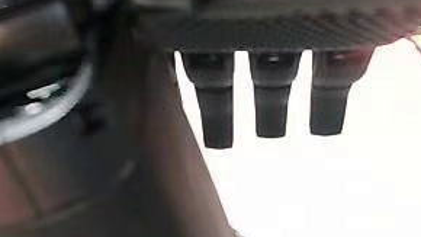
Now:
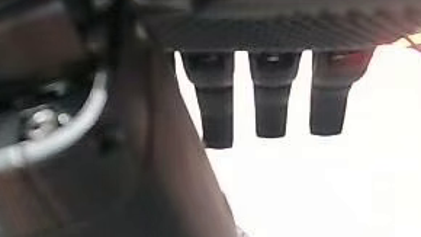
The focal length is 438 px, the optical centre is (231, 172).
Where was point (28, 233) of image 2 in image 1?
on the gripper
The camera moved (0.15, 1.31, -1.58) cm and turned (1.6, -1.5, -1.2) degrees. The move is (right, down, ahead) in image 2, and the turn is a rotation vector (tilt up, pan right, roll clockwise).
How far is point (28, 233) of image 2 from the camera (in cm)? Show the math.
Match in image 1: it moves with the camera, so can't triangulate
Estimated depth ≈ 6.4 cm
